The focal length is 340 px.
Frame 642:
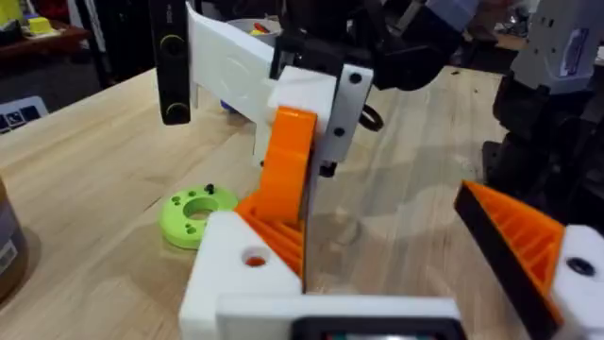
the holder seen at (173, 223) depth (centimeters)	36.7
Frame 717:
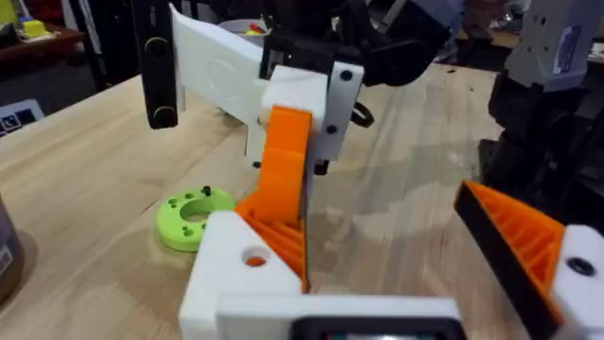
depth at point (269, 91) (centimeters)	17.5
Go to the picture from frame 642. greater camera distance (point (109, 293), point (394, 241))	point (394, 241)
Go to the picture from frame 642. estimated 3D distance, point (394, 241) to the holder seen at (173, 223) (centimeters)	24.4
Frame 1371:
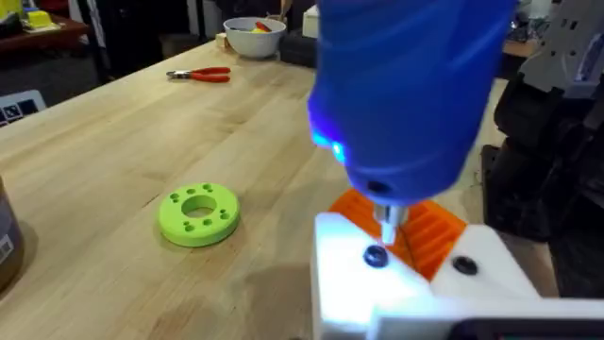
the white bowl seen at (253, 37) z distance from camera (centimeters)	79.2
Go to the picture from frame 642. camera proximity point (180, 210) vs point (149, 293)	point (149, 293)
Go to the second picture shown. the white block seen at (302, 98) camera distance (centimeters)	17.4
